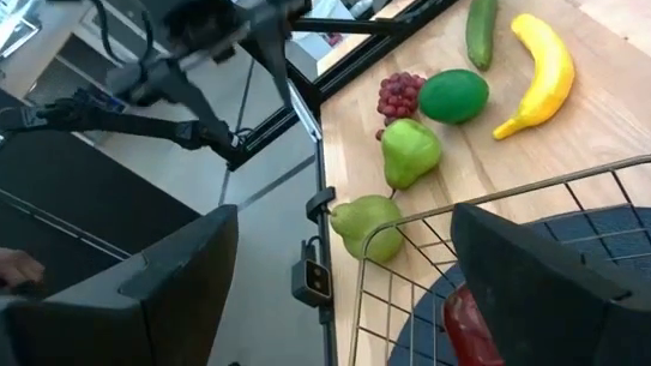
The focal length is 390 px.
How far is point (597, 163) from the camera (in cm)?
35.8
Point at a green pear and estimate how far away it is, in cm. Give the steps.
Pixel: (413, 150)
Endpoints: (384, 167), (431, 130)
Apparent size = √((431 − 384)² + (167 − 130)²) = 60 px
Real size ≈ 7.4 cm
Distance from the camera = focal length × real size / apparent size = 390 × 7.4 / 60 = 48.1 cm
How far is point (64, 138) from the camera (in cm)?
211.8
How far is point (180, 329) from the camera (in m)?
0.07
